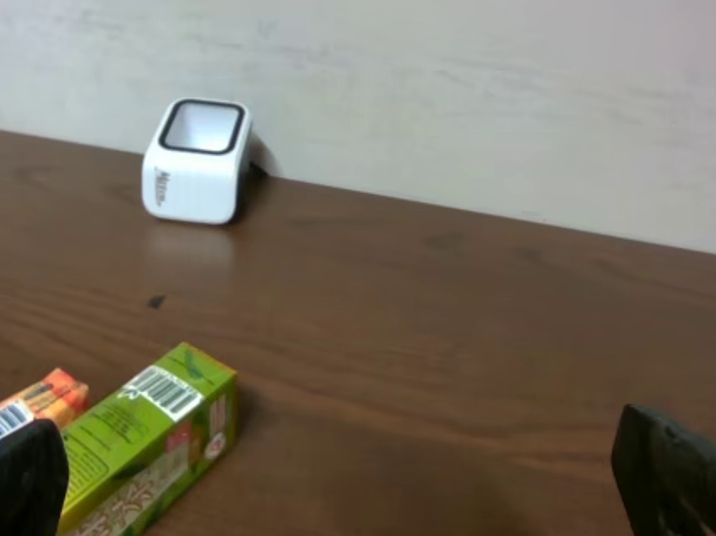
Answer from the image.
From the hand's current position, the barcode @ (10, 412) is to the left.
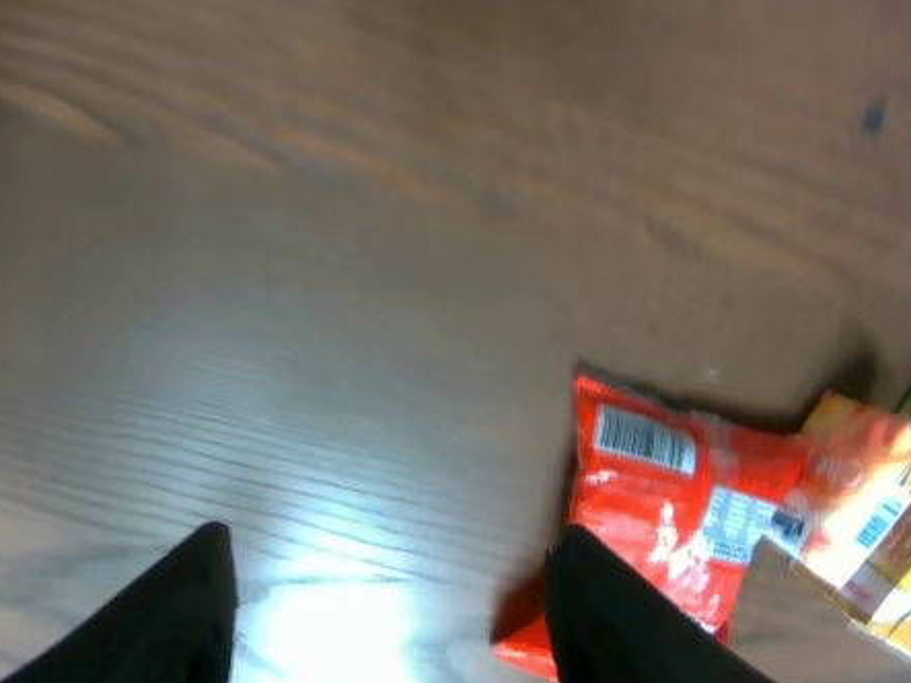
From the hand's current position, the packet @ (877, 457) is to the right.
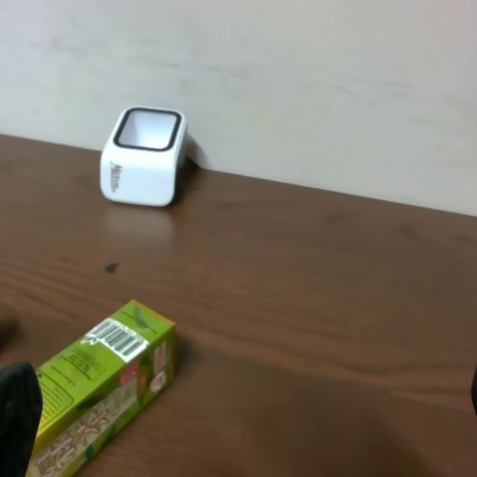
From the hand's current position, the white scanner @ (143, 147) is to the left.
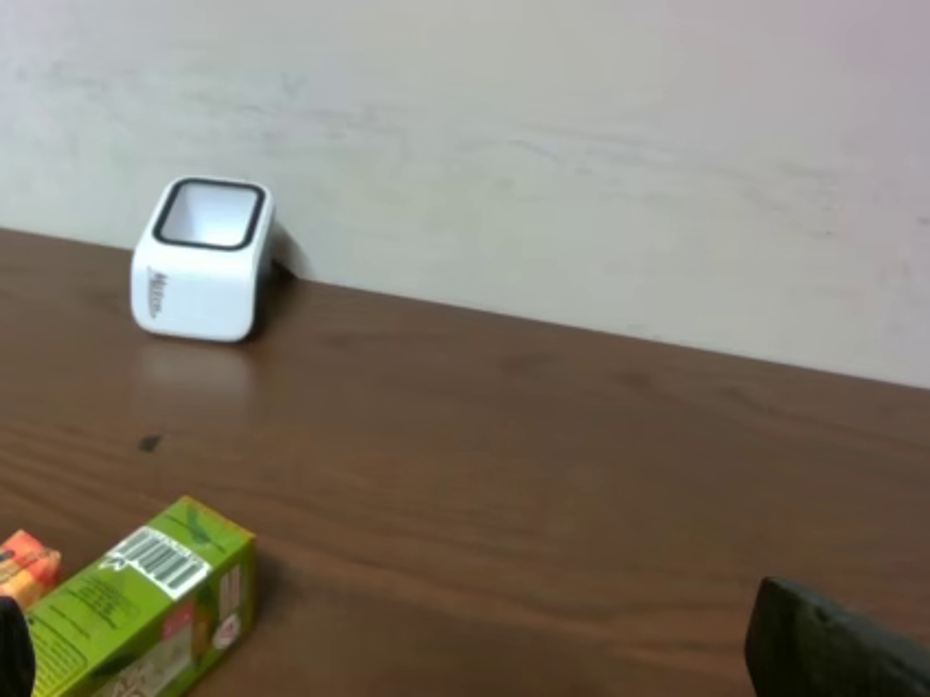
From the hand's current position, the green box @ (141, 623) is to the left.
